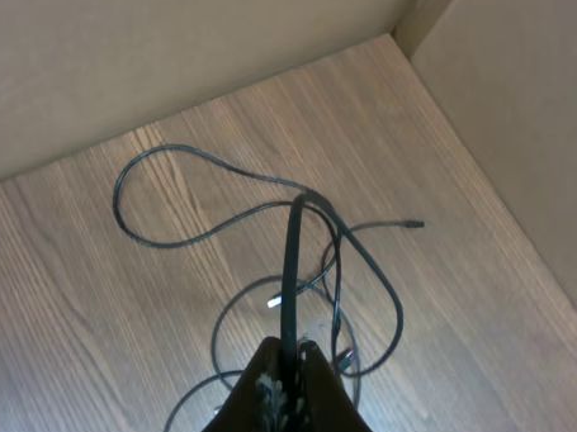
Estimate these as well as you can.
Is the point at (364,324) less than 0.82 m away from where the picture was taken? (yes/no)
yes
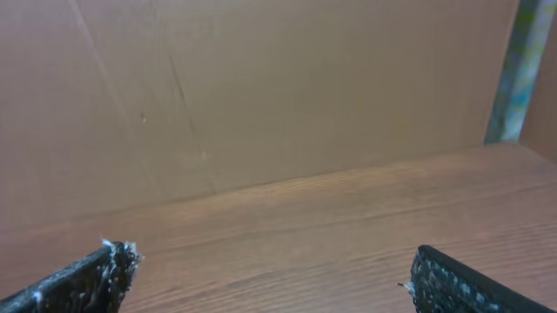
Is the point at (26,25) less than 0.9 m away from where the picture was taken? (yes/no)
yes
